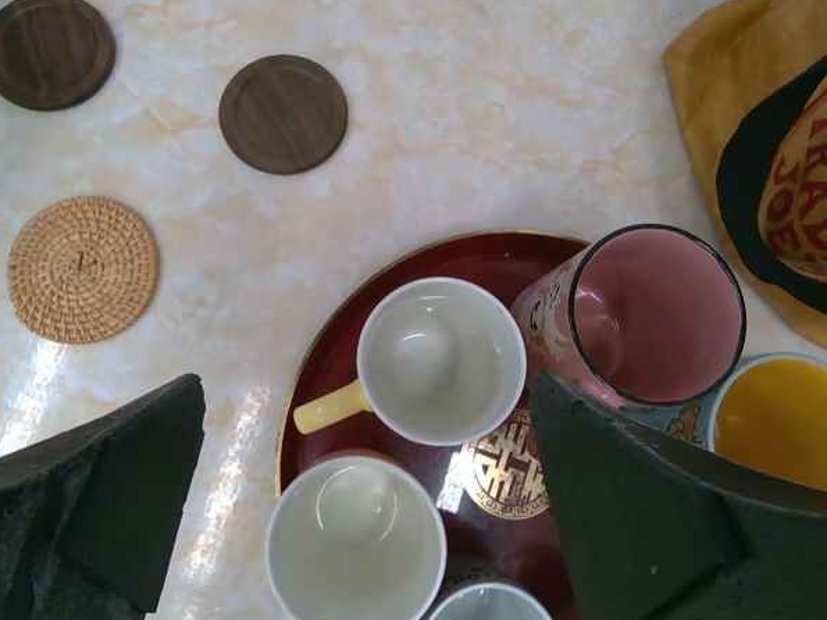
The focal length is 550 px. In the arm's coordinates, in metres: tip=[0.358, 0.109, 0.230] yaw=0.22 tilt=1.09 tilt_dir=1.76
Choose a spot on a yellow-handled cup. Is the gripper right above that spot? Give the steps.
Yellow-handled cup: pixel (441, 360)
Where the gripper would land: (358, 404)
Error right in the picture ≈ 0.053 m
Error up in the picture ≈ 0.030 m
Picture right, in the arm's axes = (cos(yaw), sin(yaw)) = (cos(0.22), sin(0.22)) = (0.976, 0.218)
Picture up, in the arm's axes = (-sin(yaw), cos(yaw)) = (-0.218, 0.976)
Move = error right × picture right + error up × picture up = 0.053 × (0.976, 0.218) + 0.030 × (-0.218, 0.976) = (0.045, 0.041) m
New position = tip + move = (0.358, 0.109) + (0.045, 0.041) = (0.403, 0.150) m
Distance to move = √(0.045² + 0.041²) = 0.061 m
Lined up (within 0.02 m)? 0.061 ≥ 0.02, so no
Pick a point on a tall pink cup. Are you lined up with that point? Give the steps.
Tall pink cup: pixel (653, 314)
Where the gripper would land: (358, 404)
Error right in the picture ≈ 0.167 m
Error up in the picture ≈ 0.052 m
Picture right, in the arm's axes = (cos(yaw), sin(yaw)) = (cos(0.22), sin(0.22)) = (0.976, 0.218)
Picture up, in the arm's axes = (-sin(yaw), cos(yaw)) = (-0.218, 0.976)
Move = error right × picture right + error up × picture up = 0.167 × (0.976, 0.218) + 0.052 × (-0.218, 0.976) = (0.152, 0.087) m
New position = tip + move = (0.358, 0.109) + (0.152, 0.087) = (0.510, 0.196) m
Distance to move = √(0.152² + 0.087²) = 0.175 m
Lined up (within 0.02 m)? 0.175 ≥ 0.02, so no
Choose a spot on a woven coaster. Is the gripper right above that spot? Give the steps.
Woven coaster: pixel (84, 270)
Where the gripper would land: (358, 404)
Error right in the picture ≈ -0.180 m
Error up in the picture ≈ 0.090 m
Picture right, in the arm's axes = (cos(yaw), sin(yaw)) = (cos(0.22), sin(0.22)) = (0.976, 0.218)
Picture up, in the arm's axes = (-sin(yaw), cos(yaw)) = (-0.218, 0.976)
Move = error right × picture right + error up × picture up = -0.180 × (0.976, 0.218) + 0.090 × (-0.218, 0.976) = (-0.195, 0.049) m
New position = tip + move = (0.358, 0.109) + (-0.195, 0.049) = (0.163, 0.158) m
Distance to move = √((-0.195)² + 0.049²) = 0.201 m
Lined up (within 0.02 m)? 0.201 ≥ 0.02, so no
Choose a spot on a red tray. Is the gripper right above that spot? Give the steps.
Red tray: pixel (302, 389)
Where the gripper would land: (358, 404)
Error right in the picture ≈ -0.033 m
Error up in the picture ≈ 0.013 m
Picture right, in the arm's axes = (cos(yaw), sin(yaw)) = (cos(0.22), sin(0.22)) = (0.976, 0.218)
Picture up, in the arm's axes = (-sin(yaw), cos(yaw)) = (-0.218, 0.976)
Move = error right × picture right + error up × picture up = -0.033 × (0.976, 0.218) + 0.013 × (-0.218, 0.976) = (-0.035, 0.005) m
New position = tip + move = (0.358, 0.109) + (-0.035, 0.005) = (0.323, 0.114) m
Distance to move = √((-0.035)² + 0.005²) = 0.035 m
Lined up (within 0.02 m)? 0.035 ≥ 0.02, so no
